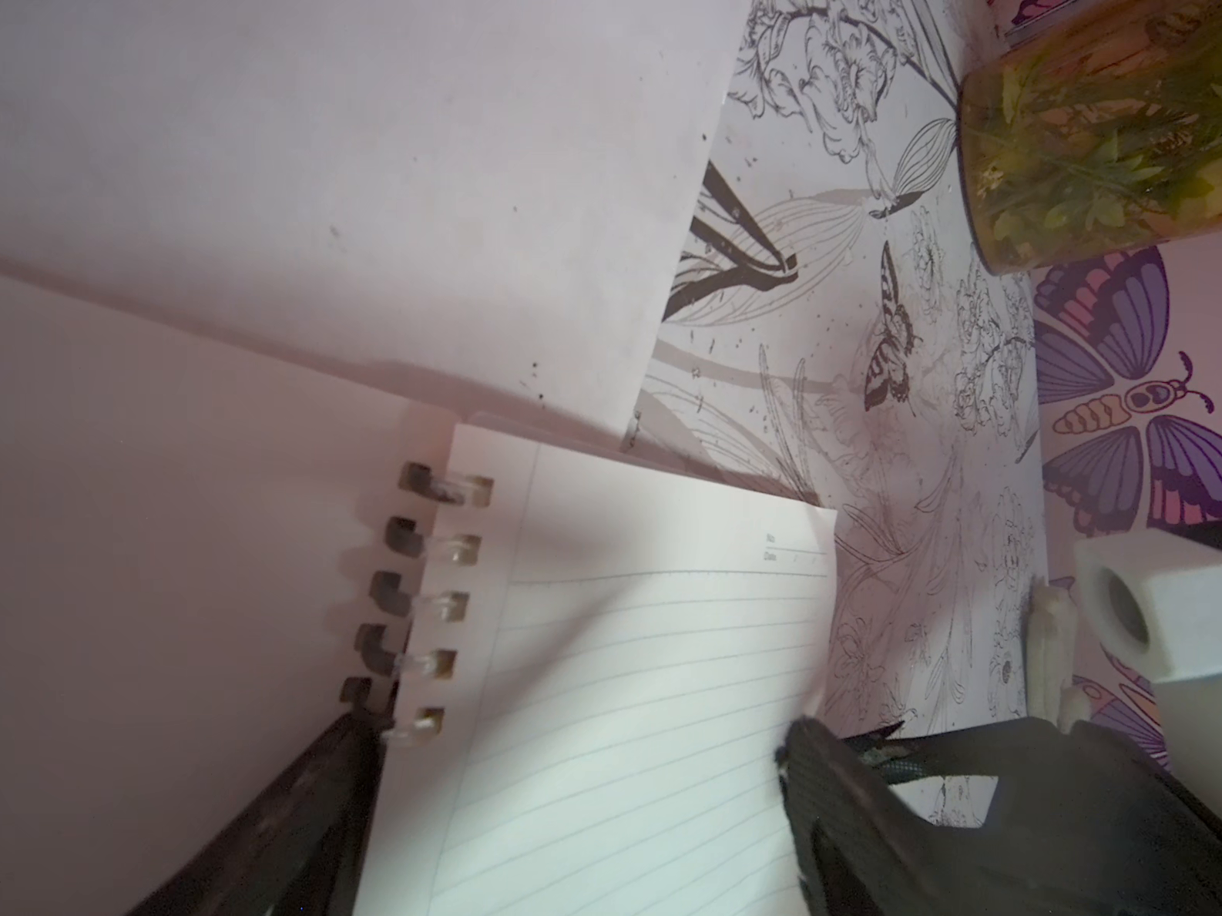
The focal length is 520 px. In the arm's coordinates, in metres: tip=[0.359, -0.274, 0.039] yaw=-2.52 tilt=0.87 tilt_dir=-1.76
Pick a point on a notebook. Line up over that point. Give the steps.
Notebook: at (146, 498)
Where the gripper would land: (518, 711)
Gap right in the image ≈ -0.064 m
Gap up in the image ≈ 0.043 m
Image right, in the arm's axes = (cos(yaw), sin(yaw)) = (cos(-2.52), sin(-2.52)) = (-0.813, -0.582)
Image up, in the arm's axes = (-sin(yaw), cos(yaw)) = (0.582, -0.813)
Move = gap right × image right + gap up × image up = -0.064 × (-0.813, -0.582) + 0.043 × (0.582, -0.813) = (0.077, 0.002) m
Goal = tip + move = (0.359, -0.274) + (0.077, 0.002) = (0.436, -0.272) m
Distance to move = √(0.077² + 0.002²) = 0.077 m
Lined up to begin with (within 0.02 m)? 0.077 ≥ 0.02, so no
